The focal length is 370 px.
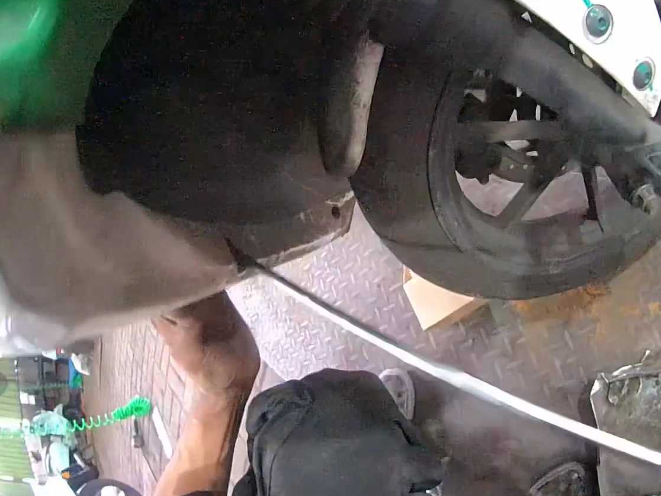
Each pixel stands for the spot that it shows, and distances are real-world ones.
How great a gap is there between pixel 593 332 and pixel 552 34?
44.4cm

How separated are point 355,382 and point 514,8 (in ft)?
0.838

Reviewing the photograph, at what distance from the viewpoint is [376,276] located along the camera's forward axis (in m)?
0.717

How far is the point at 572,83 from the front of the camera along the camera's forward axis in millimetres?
145

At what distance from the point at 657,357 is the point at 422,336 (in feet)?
1.309

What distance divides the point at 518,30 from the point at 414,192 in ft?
0.540

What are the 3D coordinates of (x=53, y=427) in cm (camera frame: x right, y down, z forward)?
(-496.1, 333.5, 451.6)

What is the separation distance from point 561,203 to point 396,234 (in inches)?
13.65

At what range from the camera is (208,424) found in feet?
0.936

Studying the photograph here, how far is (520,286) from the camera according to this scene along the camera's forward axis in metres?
0.375

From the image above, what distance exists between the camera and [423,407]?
581 mm

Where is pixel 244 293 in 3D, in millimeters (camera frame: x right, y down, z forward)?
(-257, 139, 1073)

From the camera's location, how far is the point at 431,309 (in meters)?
0.522

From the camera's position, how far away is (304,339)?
85.4cm

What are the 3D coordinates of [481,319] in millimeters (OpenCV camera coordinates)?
(239, 117, 542)

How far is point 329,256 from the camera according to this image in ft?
2.695

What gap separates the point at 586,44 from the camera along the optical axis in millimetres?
120
